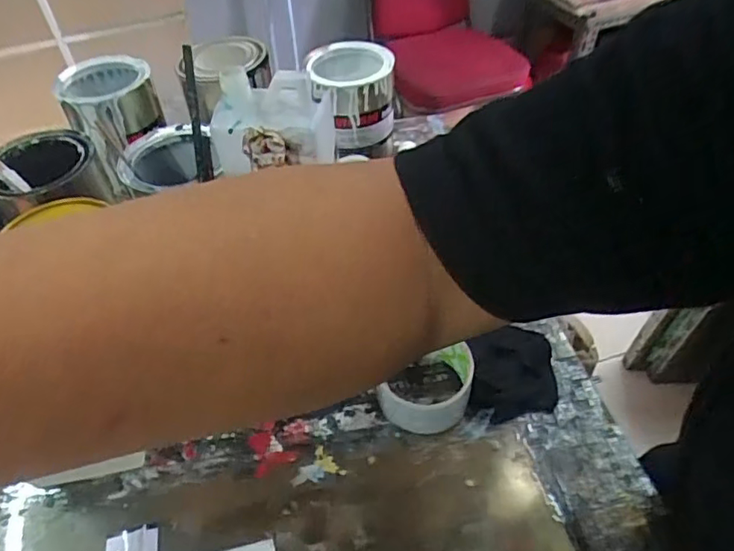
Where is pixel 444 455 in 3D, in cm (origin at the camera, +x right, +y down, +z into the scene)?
(6.4, 15.0, 46.1)

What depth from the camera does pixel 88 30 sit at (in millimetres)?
1718

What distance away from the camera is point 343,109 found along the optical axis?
63.4 centimetres

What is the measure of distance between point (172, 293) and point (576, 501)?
0.40 meters

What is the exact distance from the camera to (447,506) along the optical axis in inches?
17.25

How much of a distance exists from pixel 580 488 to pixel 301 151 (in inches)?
13.67

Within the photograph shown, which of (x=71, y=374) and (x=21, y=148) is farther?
(x=21, y=148)

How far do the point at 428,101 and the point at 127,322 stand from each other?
158.8 centimetres

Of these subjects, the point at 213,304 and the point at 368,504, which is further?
the point at 368,504

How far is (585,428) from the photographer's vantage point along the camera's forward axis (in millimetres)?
477

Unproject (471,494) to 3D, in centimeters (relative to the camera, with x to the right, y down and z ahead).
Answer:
(8.3, 17.4, 44.1)

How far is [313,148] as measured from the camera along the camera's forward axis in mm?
438

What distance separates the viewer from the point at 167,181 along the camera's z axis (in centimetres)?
56.8

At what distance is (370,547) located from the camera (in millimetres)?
414

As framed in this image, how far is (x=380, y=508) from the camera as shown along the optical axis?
0.44 m

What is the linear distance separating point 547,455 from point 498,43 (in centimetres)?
147.1

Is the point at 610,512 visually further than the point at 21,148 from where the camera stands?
No

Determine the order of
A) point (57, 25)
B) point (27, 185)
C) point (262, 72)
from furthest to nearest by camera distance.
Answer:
point (57, 25)
point (262, 72)
point (27, 185)

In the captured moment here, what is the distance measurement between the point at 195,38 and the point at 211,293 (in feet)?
7.00

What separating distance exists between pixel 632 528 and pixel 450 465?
138 mm

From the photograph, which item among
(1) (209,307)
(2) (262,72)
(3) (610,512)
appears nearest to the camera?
(1) (209,307)

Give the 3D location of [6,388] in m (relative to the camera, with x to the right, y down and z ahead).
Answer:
(-0.071, 0.022, 0.104)

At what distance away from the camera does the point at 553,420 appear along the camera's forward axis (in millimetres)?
483
